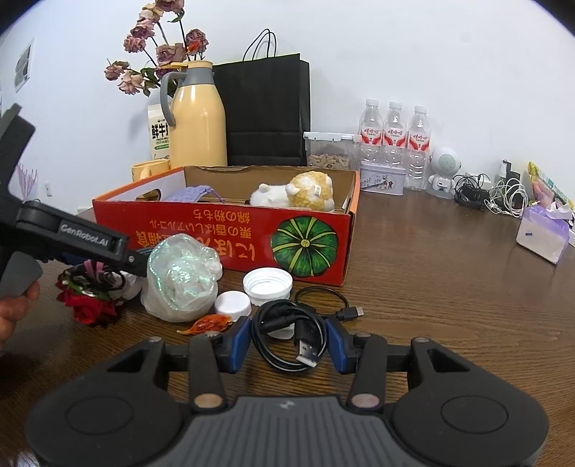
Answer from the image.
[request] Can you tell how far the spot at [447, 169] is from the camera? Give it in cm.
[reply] Roughly 56 cm.
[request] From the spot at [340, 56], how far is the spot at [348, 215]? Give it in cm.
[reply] That's roughly 62 cm.
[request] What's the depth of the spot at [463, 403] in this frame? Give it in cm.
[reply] 5 cm.
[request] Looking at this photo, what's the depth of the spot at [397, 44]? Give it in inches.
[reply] Depth: 19 in.
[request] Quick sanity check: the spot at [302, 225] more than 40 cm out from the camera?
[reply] No
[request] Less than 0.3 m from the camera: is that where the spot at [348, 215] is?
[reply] Yes
